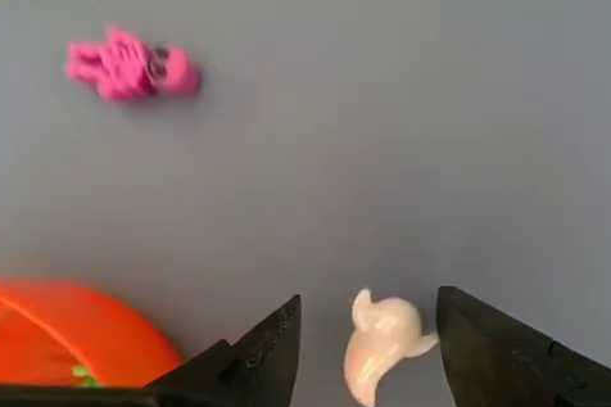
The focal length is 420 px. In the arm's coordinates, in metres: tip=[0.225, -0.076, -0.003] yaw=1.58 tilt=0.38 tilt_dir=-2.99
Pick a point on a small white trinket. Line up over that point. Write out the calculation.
Small white trinket: at (376, 347)
Spot straight below the gripper: (359, 307)
Error right in the image ≈ 0.004 m
Error up in the image ≈ -0.010 m
Image right, in the arm's axes = (cos(yaw), sin(yaw)) = (cos(1.58), sin(1.58)) = (-0.009, 1.000)
Image up, in the arm's axes = (-sin(yaw), cos(yaw)) = (-1.000, -0.009)
Move = error right × image right + error up × image up = 0.004 × (-0.009, 1.000) + (-0.010) × (-1.000, -0.009) = (0.010, 0.004) m
Target = tip + move = (0.225, -0.076) + (0.010, 0.004) = (0.235, -0.072) m
Distance to move = √(0.010² + 0.004²) = 0.011 m
Lined up to begin with (within 0.02 m)? 0.011 < 0.02, so yes
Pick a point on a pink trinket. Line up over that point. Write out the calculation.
Pink trinket: at (132, 68)
Spot straight below the gripper: (359, 307)
Error right in the image ≈ -0.060 m
Error up in the image ≈ 0.065 m
Image right, in the arm's axes = (cos(yaw), sin(yaw)) = (cos(1.58), sin(1.58)) = (-0.009, 1.000)
Image up, in the arm's axes = (-sin(yaw), cos(yaw)) = (-1.000, -0.009)
Move = error right × image right + error up × image up = -0.060 × (-0.009, 1.000) + 0.065 × (-1.000, -0.009) = (-0.064, -0.061) m
Target = tip + move = (0.225, -0.076) + (-0.064, -0.061) = (0.161, -0.137) m
Distance to move = √((-0.064)² + (-0.061)²) = 0.088 m
Lined up to begin with (within 0.02 m)? 0.088 ≥ 0.02, so no
